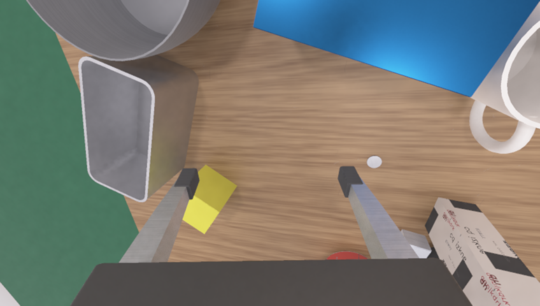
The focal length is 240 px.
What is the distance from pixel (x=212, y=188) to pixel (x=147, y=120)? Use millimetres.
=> 151 mm.
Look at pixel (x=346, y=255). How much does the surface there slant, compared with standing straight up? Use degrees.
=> 0°.
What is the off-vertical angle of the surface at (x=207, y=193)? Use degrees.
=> 0°.
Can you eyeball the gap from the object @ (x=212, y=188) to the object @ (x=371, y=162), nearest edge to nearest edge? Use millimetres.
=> 203 mm.
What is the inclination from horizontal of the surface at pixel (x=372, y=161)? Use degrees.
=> 0°.
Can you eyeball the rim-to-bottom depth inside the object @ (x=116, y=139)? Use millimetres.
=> 88 mm.
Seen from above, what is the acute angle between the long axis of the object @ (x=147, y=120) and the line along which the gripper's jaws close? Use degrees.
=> 71°.
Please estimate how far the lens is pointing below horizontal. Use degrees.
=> 60°.
